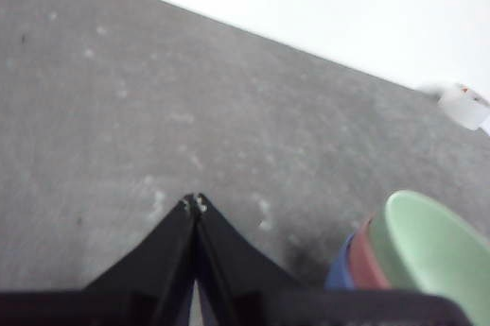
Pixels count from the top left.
Relative to the fingertips, is the green bowl at (429, 252) or the red bowl at (367, 272) nearer?
(A) the red bowl
(B) the green bowl
A
Is the blue bowl at (340, 279) on the gripper's right or left side?
(A) left
(B) right
B
How far forward must the end effector still travel before its fingertips come level with the blue bowl at (340, 279)?
(A) 28 cm
(B) 16 cm
B
